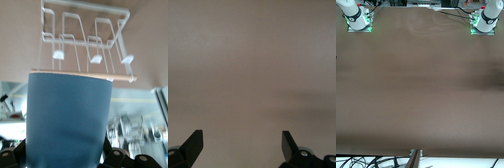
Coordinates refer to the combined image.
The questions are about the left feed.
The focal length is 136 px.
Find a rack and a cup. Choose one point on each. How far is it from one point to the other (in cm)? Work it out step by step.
Rack: pixel (85, 38), depth ≈ 43.6 cm
Cup: pixel (67, 118), depth ≈ 9.3 cm
Gap across the image ≈ 17.8 cm
Depth gap = 43.6 - 9.3 = 34.3 cm
Straight-line distance = sqrt(gap across the image^2 + depth gap^2) = sqrt(17.8^2 + 34.3^2) = 38.6 cm
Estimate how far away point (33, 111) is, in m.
0.099
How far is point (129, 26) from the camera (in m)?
0.402
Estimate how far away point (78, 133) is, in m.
0.095
